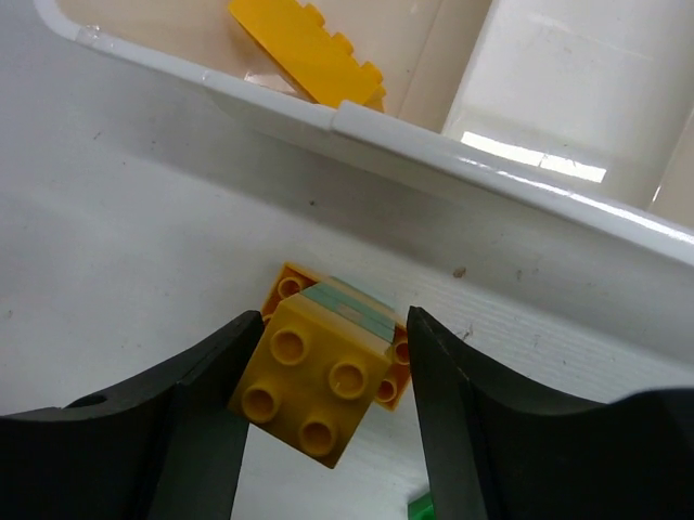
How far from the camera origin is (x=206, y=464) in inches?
3.64

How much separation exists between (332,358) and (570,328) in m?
0.12

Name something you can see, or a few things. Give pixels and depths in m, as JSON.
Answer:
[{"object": "yellow brick", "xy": [309, 391], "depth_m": 0.102}]

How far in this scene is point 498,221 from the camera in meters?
0.18

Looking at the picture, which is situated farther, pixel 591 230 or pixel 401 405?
pixel 401 405

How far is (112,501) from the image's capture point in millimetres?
61

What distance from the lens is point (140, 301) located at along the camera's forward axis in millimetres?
201

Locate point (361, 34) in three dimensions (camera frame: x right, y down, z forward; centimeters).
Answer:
(0.5, -9.7, 18.1)

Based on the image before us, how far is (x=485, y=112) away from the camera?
0.571 ft

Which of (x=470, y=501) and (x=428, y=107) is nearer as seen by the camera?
(x=470, y=501)

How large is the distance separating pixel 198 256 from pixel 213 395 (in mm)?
111

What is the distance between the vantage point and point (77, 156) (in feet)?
0.67

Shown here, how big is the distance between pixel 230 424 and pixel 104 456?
0.06 m

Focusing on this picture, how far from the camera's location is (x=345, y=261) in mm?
188

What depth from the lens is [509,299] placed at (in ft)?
0.59

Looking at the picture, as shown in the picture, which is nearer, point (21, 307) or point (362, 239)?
point (362, 239)

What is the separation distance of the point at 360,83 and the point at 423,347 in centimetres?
9.5

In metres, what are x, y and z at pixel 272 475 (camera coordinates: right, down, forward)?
(-0.035, 0.098, 0.196)
